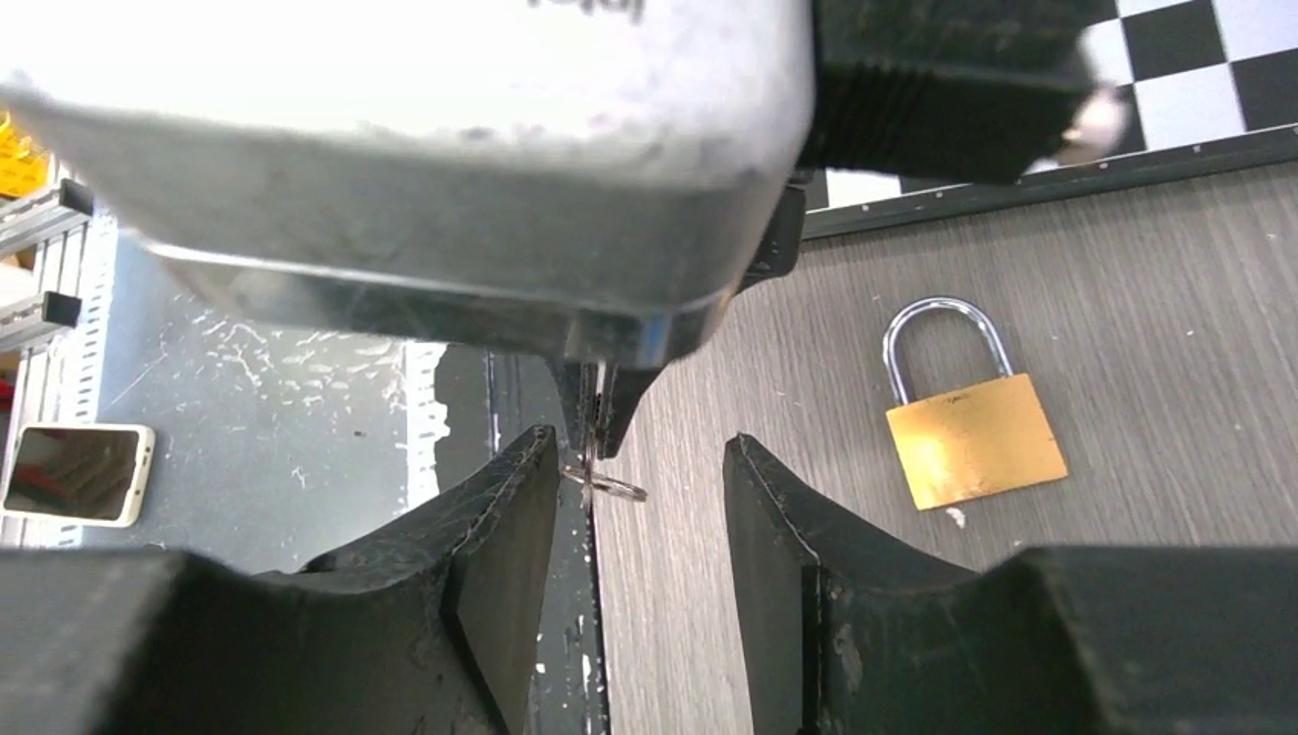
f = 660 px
Question: Would you say the brass padlock is wider than 4 centimeters? Return a boolean.
Answer: true

